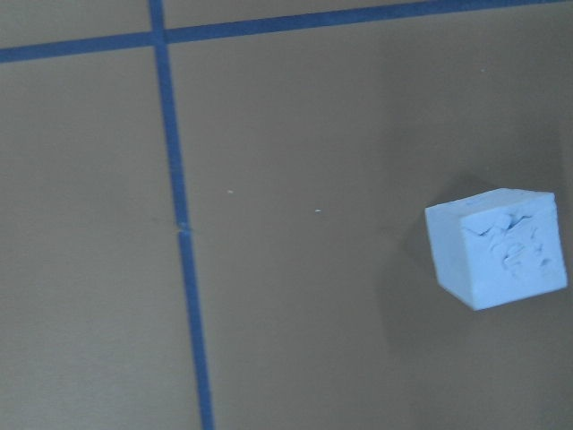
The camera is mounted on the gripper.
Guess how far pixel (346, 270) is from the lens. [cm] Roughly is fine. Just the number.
29

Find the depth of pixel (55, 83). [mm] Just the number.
269

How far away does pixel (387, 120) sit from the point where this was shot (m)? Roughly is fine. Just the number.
0.28

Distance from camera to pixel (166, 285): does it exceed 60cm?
no

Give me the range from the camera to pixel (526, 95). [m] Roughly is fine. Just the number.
0.28

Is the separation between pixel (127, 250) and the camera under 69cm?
yes

